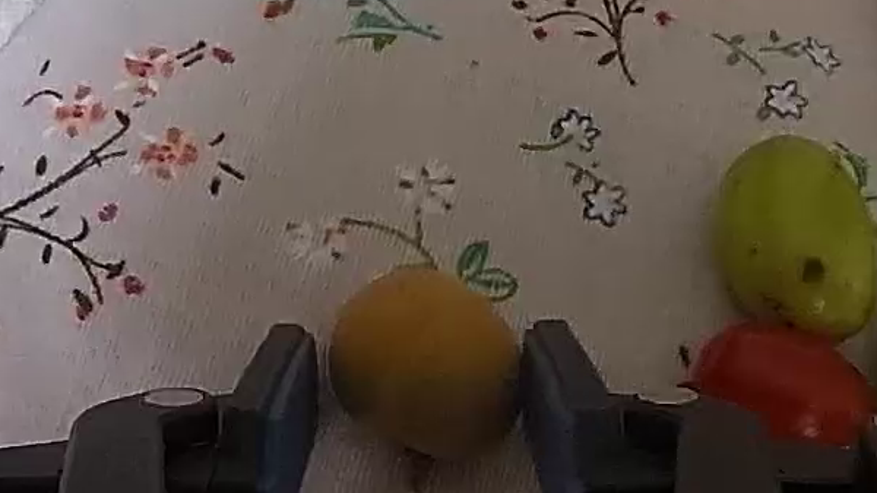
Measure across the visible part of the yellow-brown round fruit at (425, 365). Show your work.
Real size ~ 2.5 cm
Endpoints: (376, 435), (479, 291)
Apparent size = sqrt((479 - 376)**2 + (435 - 291)**2) = 177 px
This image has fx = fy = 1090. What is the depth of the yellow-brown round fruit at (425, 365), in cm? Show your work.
Distance = focal length * real size / apparent size = 1090 * 2.5 / 177 = 15.4 cm
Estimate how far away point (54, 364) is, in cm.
16.8
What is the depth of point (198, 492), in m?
0.097
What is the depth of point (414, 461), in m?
0.164
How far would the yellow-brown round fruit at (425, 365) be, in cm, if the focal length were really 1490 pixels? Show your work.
Distance = focal length * real size / apparent size = 1490 * 2.5 / 177 = 21.0 cm
